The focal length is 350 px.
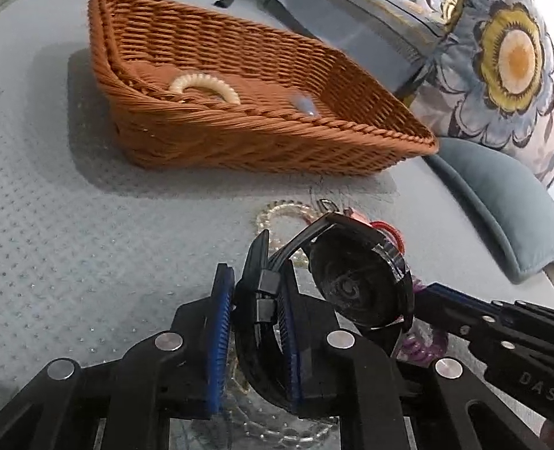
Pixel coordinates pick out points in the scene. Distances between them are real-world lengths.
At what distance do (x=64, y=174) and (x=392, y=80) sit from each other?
0.555 m

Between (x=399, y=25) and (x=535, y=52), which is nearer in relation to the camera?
(x=535, y=52)

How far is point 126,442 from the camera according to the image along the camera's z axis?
0.047 m

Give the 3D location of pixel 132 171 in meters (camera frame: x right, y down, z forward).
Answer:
(-0.083, -0.029, 0.188)

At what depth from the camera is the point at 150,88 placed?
0.138 meters

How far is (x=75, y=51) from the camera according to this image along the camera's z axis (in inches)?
10.00

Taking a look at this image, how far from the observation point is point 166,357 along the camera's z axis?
2.79 inches

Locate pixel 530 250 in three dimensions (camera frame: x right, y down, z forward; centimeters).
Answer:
(33.4, 4.4, 37.7)

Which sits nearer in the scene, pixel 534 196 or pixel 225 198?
pixel 225 198

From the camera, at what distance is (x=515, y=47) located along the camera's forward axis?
39.8 centimetres

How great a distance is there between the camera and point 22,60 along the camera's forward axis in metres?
0.210

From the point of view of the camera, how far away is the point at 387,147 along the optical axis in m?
0.235

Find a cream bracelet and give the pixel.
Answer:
(202, 84)

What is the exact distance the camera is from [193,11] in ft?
0.868

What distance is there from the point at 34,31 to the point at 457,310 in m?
0.422

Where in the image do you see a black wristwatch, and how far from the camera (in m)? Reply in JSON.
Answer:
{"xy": [357, 286], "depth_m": 0.127}

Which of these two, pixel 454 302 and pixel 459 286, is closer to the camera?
pixel 454 302

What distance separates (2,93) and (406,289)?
10.52 inches

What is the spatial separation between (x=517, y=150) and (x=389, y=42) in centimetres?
31.5
